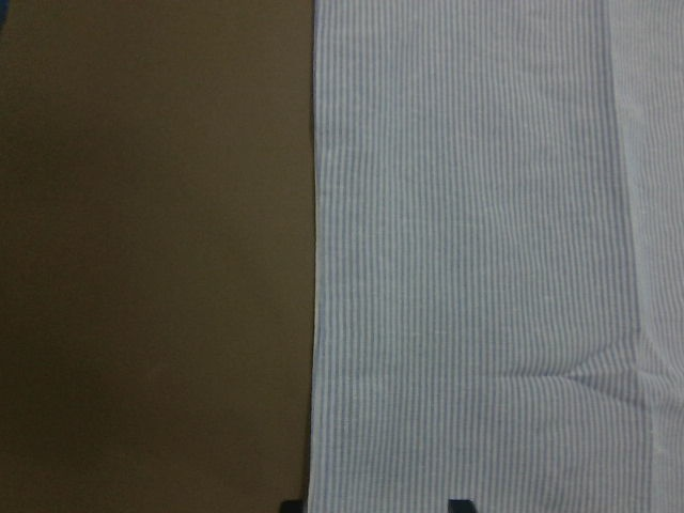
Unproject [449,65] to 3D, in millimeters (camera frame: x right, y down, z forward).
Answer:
(45, -82, 209)

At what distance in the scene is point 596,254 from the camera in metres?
0.21

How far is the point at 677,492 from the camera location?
0.20 metres

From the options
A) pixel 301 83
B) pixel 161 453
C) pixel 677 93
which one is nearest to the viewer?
pixel 161 453

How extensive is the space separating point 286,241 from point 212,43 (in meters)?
0.08

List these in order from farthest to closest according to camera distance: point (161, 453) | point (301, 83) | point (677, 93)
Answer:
point (677, 93)
point (301, 83)
point (161, 453)

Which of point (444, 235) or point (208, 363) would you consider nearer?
point (208, 363)

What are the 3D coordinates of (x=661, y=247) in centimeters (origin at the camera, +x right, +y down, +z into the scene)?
(13.8, -0.5, 21.4)

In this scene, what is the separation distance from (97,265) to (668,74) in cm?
25.9

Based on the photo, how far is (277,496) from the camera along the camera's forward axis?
17.0 cm

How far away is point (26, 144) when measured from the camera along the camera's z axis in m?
0.17

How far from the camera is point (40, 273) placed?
0.17 m

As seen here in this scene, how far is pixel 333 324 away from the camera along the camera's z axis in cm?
18.3

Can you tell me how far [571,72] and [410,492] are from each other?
188 mm

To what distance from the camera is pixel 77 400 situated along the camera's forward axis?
0.535ft

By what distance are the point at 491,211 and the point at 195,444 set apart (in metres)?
0.14

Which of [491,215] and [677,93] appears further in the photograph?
[677,93]

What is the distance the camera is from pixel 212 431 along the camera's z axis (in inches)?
6.67

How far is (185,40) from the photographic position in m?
0.19

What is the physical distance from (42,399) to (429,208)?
0.15 m

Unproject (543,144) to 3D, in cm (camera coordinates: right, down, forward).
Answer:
(8.6, -4.9, 21.2)

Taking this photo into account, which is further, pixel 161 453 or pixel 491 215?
pixel 491 215

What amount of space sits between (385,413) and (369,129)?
0.11 m
